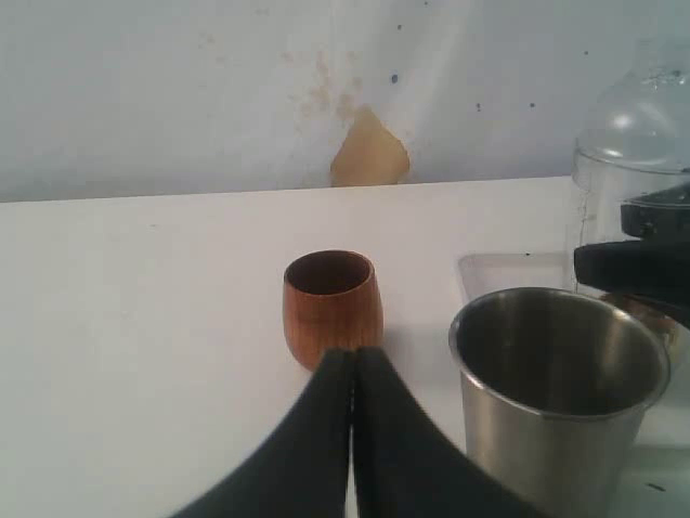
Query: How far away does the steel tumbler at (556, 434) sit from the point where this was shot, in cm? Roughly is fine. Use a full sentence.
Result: The steel tumbler at (556, 434) sits 23 cm from the camera.
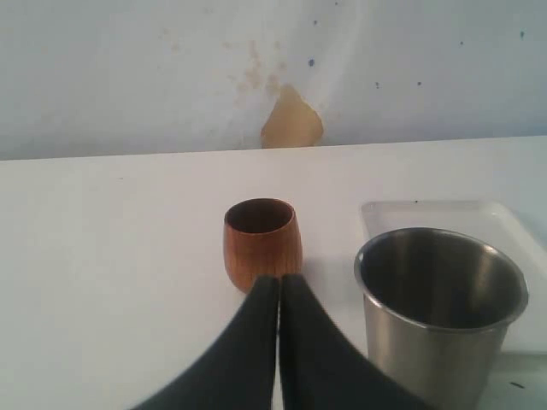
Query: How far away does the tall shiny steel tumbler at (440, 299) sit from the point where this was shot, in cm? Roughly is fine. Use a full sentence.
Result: The tall shiny steel tumbler at (440, 299) sits 32 cm from the camera.
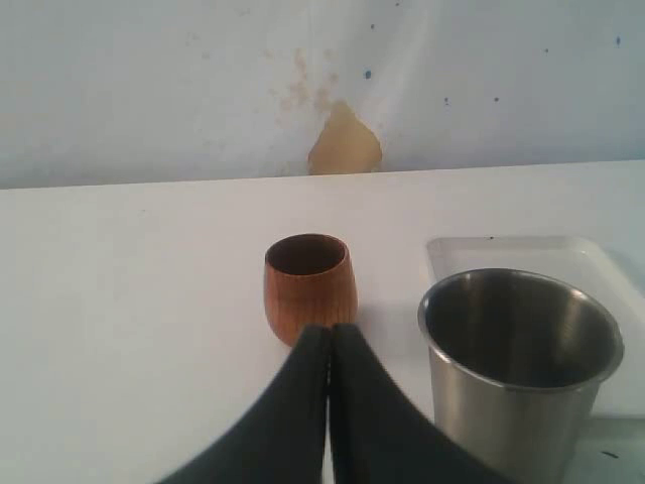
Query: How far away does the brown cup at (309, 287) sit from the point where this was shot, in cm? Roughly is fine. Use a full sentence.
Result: The brown cup at (309, 287) sits 35 cm from the camera.
